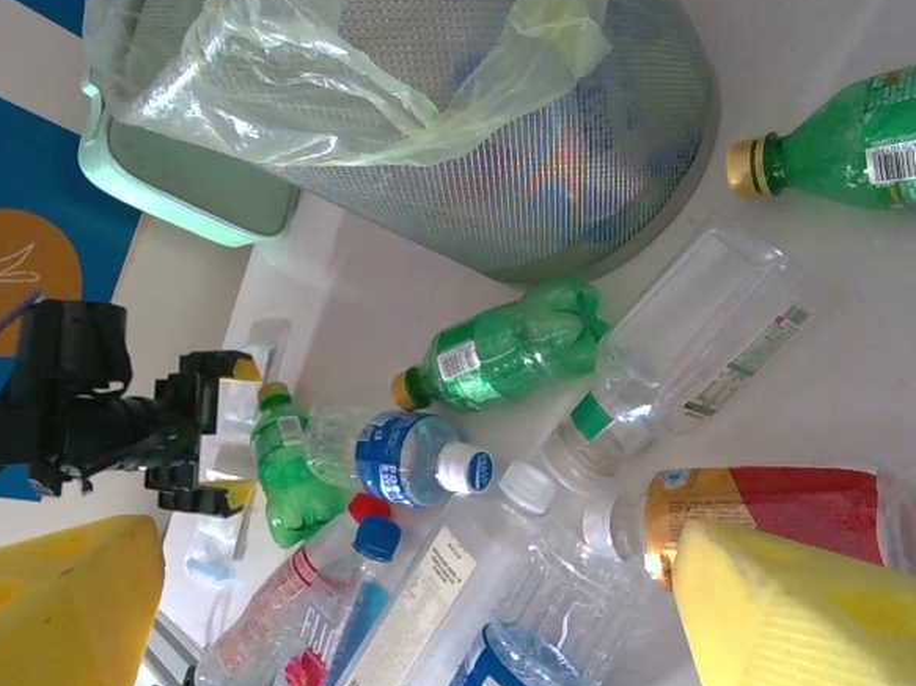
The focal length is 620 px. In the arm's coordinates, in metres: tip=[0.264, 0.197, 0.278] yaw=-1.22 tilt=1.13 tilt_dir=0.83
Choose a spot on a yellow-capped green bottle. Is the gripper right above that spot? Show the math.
Yellow-capped green bottle: pixel (838, 146)
Going straight down, the gripper lands at: (841, 608)
Gap right in the image ≈ 0.060 m
Gap up in the image ≈ 0.187 m
Image right, in the arm's axes = (cos(yaw), sin(yaw)) = (cos(-1.22), sin(-1.22)) = (0.344, -0.939)
Image up, in the arm's axes = (-sin(yaw), cos(yaw)) = (0.939, 0.344)
Move = gap right × image right + gap up × image up = 0.060 × (0.344, -0.939) + 0.187 × (0.939, 0.344) = (0.196, 0.008) m
Goal = tip + move = (0.264, 0.197) + (0.196, 0.008) = (0.460, 0.205) m
Length of the move = √(0.196² + 0.008²) = 0.196 m
Lined up (within 0.02 m)? 0.196 ≥ 0.02, so no
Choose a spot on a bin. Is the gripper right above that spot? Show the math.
Bin: pixel (539, 157)
Going straight down, the gripper lands at: (841, 608)
Gap right in the image ≈ -0.052 m
Gap up in the image ≈ 0.203 m
Image right, in the arm's axes = (cos(yaw), sin(yaw)) = (cos(-1.22), sin(-1.22)) = (0.344, -0.939)
Image up, in the arm's axes = (-sin(yaw), cos(yaw)) = (0.939, 0.344)
Move = gap right × image right + gap up × image up = -0.052 × (0.344, -0.939) + 0.203 × (0.939, 0.344) = (0.173, 0.119) m
Goal = tip + move = (0.264, 0.197) + (0.173, 0.119) = (0.437, 0.316) m
Length of the move = √(0.173² + 0.119²) = 0.210 m
Lined up (within 0.02 m)? 0.210 ≥ 0.02, so no
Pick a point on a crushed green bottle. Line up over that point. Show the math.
Crushed green bottle: pixel (289, 478)
Going straight down, the gripper lands at: (841, 608)
Gap right in the image ≈ -0.355 m
Gap up in the image ≈ 0.103 m
Image right, in the arm's axes = (cos(yaw), sin(yaw)) = (cos(-1.22), sin(-1.22)) = (0.344, -0.939)
Image up, in the arm's axes = (-sin(yaw), cos(yaw)) = (0.939, 0.344)
Move = gap right × image right + gap up × image up = -0.355 × (0.344, -0.939) + 0.103 × (0.939, 0.344) = (-0.025, 0.369) m
Goal = tip + move = (0.264, 0.197) + (-0.025, 0.369) = (0.239, 0.566) m
Length of the move = √((-0.025)² + 0.369²) = 0.370 m
Already lined up (within 0.02 m)? 0.370 ≥ 0.02, so no
